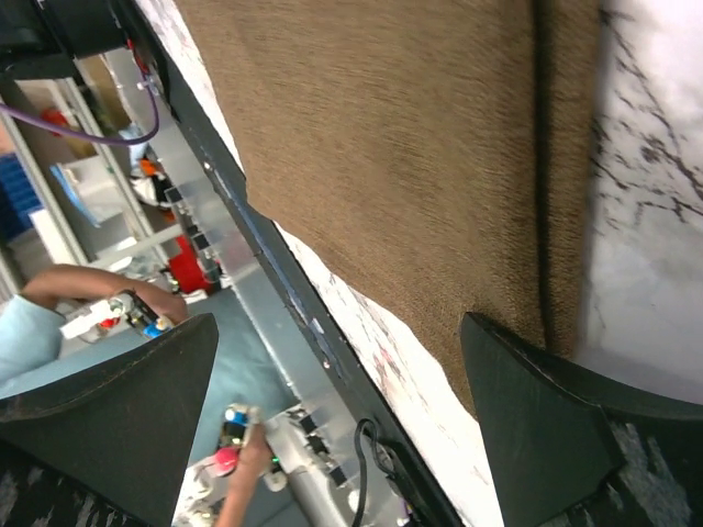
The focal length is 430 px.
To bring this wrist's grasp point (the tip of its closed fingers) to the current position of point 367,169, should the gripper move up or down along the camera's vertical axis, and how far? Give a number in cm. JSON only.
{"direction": "up", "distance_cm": 5.5}

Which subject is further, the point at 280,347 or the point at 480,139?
the point at 280,347

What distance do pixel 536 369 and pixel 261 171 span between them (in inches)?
8.47

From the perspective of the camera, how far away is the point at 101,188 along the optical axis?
2081mm

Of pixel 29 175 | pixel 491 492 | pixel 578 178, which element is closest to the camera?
pixel 578 178

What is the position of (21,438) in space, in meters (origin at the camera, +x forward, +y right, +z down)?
(0.063, -0.049, 0.026)

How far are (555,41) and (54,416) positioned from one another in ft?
0.356

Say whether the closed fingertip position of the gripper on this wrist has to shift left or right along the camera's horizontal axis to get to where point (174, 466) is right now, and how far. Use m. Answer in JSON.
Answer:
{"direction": "left", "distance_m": 0.042}

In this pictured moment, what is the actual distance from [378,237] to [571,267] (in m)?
0.089

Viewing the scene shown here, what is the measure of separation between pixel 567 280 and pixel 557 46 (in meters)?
0.054

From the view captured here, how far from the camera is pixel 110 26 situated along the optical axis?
1.409 ft

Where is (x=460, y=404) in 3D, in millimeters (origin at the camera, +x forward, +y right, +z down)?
(189, 47, 61)

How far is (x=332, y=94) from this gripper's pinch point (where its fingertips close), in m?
0.082

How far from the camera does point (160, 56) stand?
1.333 ft

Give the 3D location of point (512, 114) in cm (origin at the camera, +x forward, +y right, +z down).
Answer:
(9.1, 3.3, -3.2)

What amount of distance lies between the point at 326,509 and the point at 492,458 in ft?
7.163

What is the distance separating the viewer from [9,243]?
2.129 meters

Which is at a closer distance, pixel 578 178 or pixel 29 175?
pixel 578 178

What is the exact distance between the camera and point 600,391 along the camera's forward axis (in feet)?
0.260

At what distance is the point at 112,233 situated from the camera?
7.410 feet

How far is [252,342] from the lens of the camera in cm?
105.5

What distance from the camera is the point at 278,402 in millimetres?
1055

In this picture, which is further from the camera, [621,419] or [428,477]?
[428,477]

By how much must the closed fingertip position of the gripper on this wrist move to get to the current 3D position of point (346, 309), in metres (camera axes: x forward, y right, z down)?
(0.145, 0.001, 0.010)

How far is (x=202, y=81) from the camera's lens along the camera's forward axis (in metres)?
0.328

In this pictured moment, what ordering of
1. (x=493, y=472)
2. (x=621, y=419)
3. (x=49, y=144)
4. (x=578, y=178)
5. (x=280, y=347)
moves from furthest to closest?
(x=49, y=144) > (x=280, y=347) > (x=493, y=472) > (x=578, y=178) > (x=621, y=419)

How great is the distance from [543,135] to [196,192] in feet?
2.127
